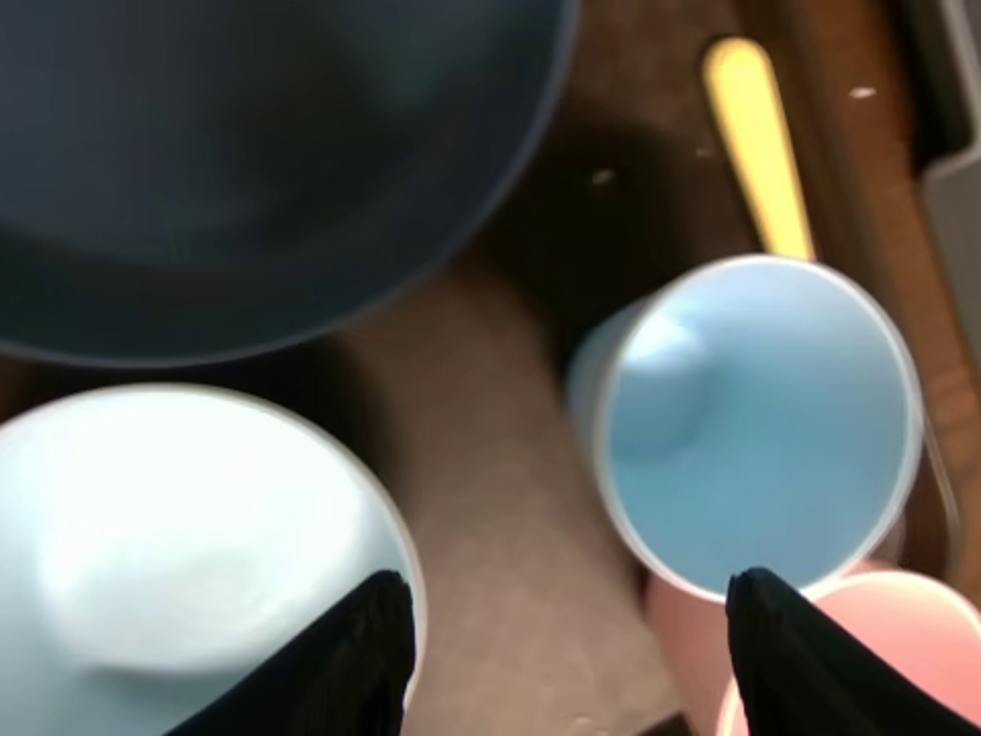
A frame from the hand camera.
If the wrist camera were remounted upside down, on which side of the pink cup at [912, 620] would the gripper show up in its photos, right or left?
right
If the pink cup slid straight toward the gripper, which way would it move across this image, left or right?
left
Suppose the white bowl at [154, 524] gets bumped leftward in the photo. Does that move it toward the centre?
no
